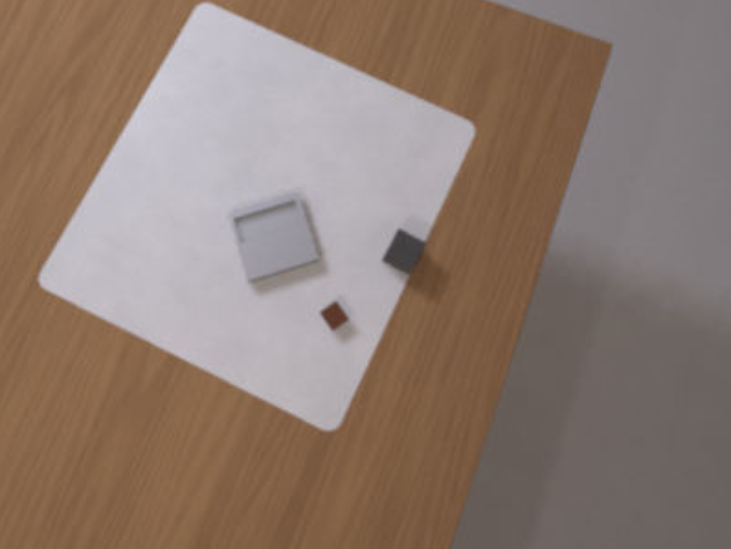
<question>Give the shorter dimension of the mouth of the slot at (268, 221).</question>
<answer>Approx. 3.5 cm</answer>
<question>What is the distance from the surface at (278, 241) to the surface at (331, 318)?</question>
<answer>Approx. 12.3 cm</answer>
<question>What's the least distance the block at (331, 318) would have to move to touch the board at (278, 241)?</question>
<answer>Approx. 5.9 cm</answer>
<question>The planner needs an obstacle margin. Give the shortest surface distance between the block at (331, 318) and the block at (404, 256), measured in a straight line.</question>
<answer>Approx. 8.3 cm</answer>
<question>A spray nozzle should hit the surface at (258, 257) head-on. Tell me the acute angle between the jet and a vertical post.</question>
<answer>Approx. 0 degrees</answer>
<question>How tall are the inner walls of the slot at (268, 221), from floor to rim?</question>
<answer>Approx. 0.7 cm</answer>
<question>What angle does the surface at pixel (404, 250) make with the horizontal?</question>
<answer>Approx. 1 degree</answer>
